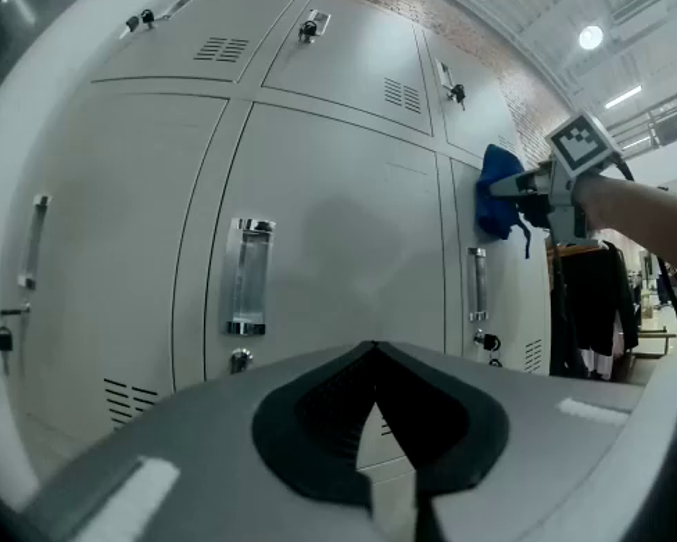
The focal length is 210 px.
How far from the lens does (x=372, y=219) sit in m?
0.23

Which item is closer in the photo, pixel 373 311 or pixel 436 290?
pixel 373 311

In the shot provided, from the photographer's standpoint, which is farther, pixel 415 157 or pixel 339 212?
pixel 415 157

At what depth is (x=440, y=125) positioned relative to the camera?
272 mm

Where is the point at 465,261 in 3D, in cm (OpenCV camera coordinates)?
(17.4, -1.0, 25.6)

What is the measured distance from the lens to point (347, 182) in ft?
0.73

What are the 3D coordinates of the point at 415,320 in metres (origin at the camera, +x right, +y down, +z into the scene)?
(0.087, 0.060, 0.230)

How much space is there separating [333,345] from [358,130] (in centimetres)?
25.6

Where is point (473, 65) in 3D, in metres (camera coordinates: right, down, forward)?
(0.363, -0.583, 0.345)

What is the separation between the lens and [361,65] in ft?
0.80

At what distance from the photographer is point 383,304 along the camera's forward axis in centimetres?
22.2

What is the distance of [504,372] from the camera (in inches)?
2.57

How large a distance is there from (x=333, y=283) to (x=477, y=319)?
21.0cm

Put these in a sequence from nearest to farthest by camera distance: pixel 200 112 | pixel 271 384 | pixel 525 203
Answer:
pixel 271 384, pixel 200 112, pixel 525 203

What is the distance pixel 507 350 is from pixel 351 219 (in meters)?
0.32

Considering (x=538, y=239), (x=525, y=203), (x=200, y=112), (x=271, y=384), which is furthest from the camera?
(x=538, y=239)

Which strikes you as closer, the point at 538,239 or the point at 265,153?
the point at 265,153

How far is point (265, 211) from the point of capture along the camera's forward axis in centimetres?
20.1

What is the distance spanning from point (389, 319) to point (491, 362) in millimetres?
195

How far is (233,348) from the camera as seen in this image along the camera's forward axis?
0.19m

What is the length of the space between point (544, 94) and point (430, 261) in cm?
480.2

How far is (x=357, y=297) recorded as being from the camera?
216mm

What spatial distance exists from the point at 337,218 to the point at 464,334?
0.22 metres
